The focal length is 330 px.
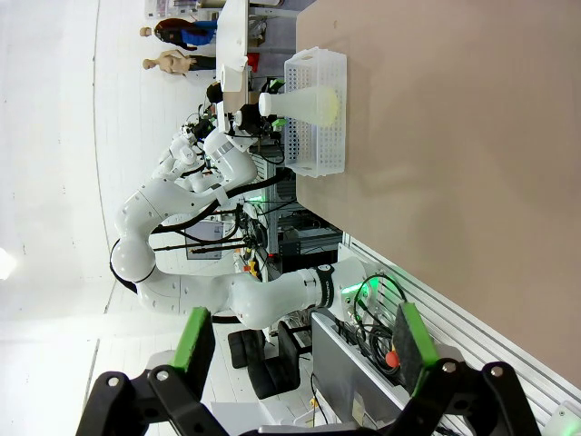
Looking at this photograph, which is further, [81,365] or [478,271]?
[81,365]

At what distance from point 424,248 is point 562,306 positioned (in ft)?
0.846

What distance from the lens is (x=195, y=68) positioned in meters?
4.366

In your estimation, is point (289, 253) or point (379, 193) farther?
point (289, 253)

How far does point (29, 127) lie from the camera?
3.709m

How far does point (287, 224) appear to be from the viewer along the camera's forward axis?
243.0 cm

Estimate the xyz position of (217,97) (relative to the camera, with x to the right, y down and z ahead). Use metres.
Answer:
(-0.557, -0.943, 2.301)

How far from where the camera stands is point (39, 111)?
3722 millimetres

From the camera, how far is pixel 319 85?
0.647 meters

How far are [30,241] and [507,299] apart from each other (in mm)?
5781

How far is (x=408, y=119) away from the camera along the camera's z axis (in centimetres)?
50.8

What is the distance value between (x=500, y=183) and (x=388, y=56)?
31.7 cm

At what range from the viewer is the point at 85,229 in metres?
4.415

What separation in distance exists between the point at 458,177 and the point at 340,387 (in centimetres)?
87.3

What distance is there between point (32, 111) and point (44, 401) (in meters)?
4.051

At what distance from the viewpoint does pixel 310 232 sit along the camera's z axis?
2.371m

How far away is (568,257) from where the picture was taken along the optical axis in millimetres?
266

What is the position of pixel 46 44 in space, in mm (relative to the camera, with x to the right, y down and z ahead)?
(-3791, -2760, 3494)

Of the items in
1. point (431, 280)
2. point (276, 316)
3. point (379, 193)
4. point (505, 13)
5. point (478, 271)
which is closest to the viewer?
point (505, 13)

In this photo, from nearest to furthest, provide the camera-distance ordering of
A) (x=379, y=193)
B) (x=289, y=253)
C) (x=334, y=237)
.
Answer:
(x=379, y=193), (x=289, y=253), (x=334, y=237)

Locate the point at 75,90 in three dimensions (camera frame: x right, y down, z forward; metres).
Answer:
(-3.243, -1.997, 3.894)

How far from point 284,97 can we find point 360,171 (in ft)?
0.766

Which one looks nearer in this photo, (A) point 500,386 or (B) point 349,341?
(A) point 500,386
